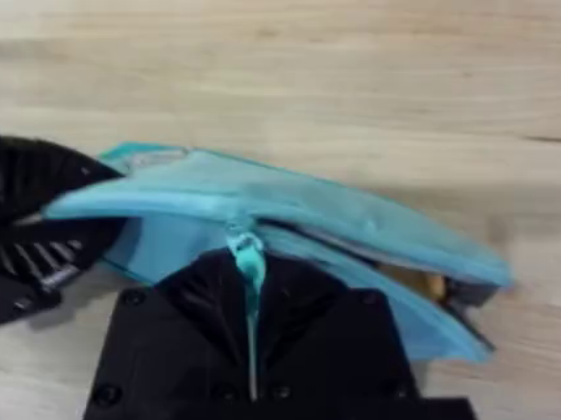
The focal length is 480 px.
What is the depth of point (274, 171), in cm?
22.7
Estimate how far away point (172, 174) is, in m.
0.223
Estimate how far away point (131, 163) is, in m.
0.247
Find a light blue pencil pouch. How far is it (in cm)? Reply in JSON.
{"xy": [206, 201], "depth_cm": 20.5}
